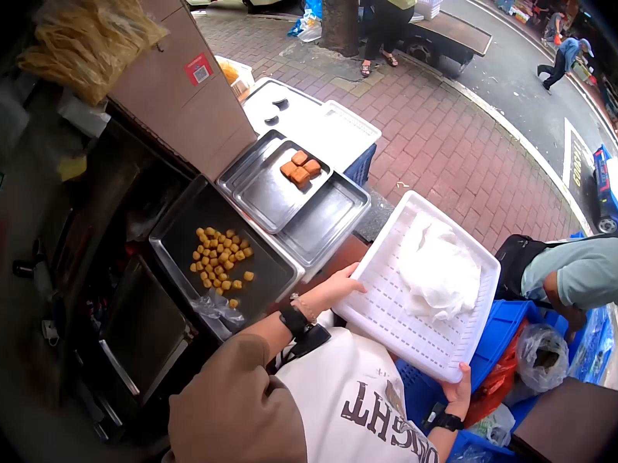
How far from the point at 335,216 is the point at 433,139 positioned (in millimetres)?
1391

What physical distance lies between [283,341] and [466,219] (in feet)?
5.67

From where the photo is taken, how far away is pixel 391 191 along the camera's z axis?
5.338 feet

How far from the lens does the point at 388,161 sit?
5.455 ft

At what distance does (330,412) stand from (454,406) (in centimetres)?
42.6

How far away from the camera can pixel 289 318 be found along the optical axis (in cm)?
37.7

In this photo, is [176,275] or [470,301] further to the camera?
[176,275]

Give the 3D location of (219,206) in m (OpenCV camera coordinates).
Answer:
(-0.368, -0.104, 0.925)

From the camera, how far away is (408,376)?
0.93 metres

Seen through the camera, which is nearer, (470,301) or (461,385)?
(461,385)

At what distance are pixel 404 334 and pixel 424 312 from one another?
0.243 feet

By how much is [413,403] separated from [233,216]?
1.07 metres

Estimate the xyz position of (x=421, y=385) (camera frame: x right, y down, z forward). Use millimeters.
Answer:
(490, 665, 783)

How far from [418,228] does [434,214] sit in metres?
0.07

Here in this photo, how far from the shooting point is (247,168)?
107.5 centimetres

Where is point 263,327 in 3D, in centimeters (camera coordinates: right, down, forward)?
(-7.5, 16.1, 36.9)

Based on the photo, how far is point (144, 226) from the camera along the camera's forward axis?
87.8cm

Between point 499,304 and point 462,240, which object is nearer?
point 462,240

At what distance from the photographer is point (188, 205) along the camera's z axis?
0.93m

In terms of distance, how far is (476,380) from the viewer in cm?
52.0

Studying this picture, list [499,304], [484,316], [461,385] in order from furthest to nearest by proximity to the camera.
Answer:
1. [499,304]
2. [484,316]
3. [461,385]

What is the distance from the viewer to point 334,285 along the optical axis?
40.5 centimetres

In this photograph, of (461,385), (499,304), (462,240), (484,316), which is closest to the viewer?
(461,385)
